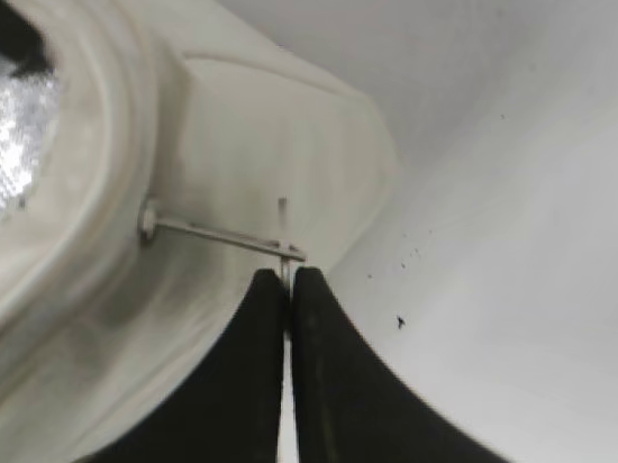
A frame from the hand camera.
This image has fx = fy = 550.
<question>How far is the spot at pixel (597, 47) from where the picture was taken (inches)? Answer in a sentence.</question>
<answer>Relative to the camera, the spot at pixel (597, 47) sits at a depth of 6.7 in.</answer>
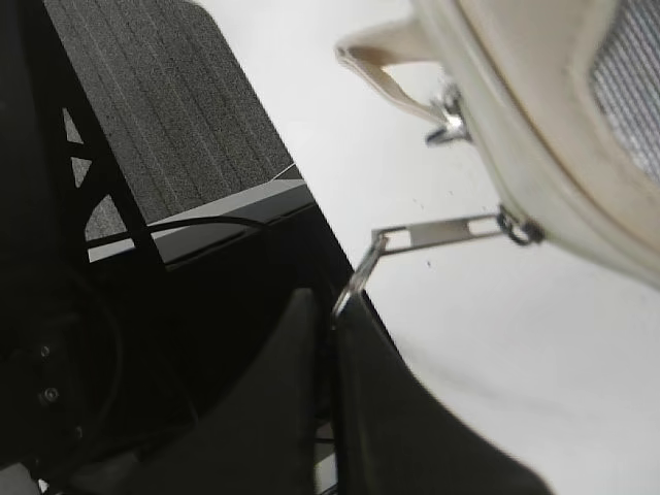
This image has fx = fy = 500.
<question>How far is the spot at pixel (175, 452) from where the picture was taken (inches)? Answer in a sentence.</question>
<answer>Relative to the camera, the spot at pixel (175, 452) sits at a depth of 2.5 in.</answer>
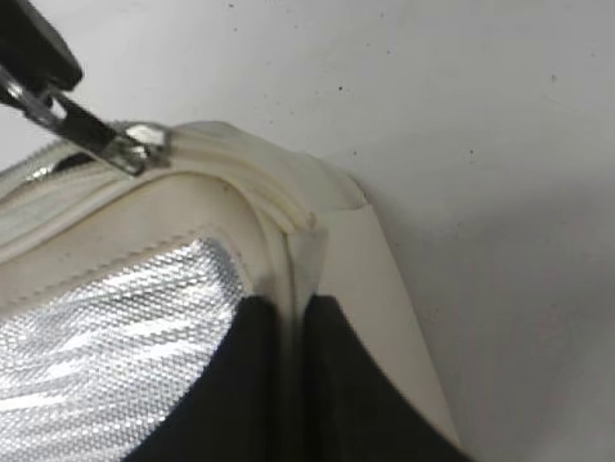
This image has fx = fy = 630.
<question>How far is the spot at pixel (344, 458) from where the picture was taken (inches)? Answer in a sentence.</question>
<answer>Relative to the camera, the spot at pixel (344, 458) sits at a depth of 2.8 in.</answer>
